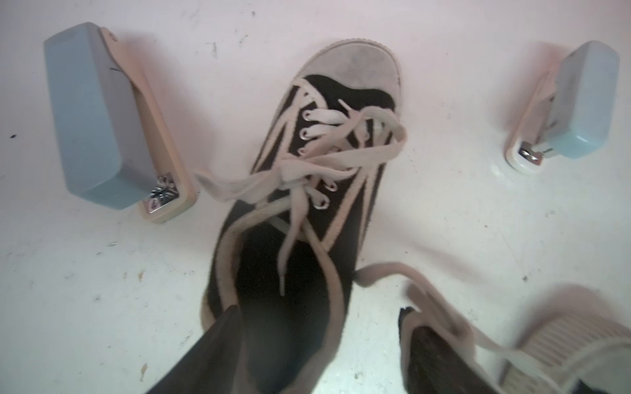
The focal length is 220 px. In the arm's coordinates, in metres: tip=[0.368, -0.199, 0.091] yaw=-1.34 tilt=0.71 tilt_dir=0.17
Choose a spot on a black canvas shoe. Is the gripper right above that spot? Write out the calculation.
Black canvas shoe: at (299, 218)
Spot straight below the gripper: (314, 311)
Gap right in the image ~ -0.008 m
Gap up in the image ~ 0.041 m
Image right, in the arm's axes = (cos(yaw), sin(yaw)) = (cos(-1.34), sin(-1.34)) = (0.229, -0.973)
Image up, in the arm's axes = (-sin(yaw), cos(yaw)) = (0.973, 0.229)
Move = gap right * image right + gap up * image up = -0.008 * (0.229, -0.973) + 0.041 * (0.973, 0.229) = (0.038, 0.017) m
Target = tip + move = (0.368, -0.199) + (0.038, 0.017) = (0.406, -0.182) m
Length of the move = sqrt(0.038**2 + 0.017**2) = 0.042 m
Lined up (within 0.02 m)? 0.042 >= 0.02, so no
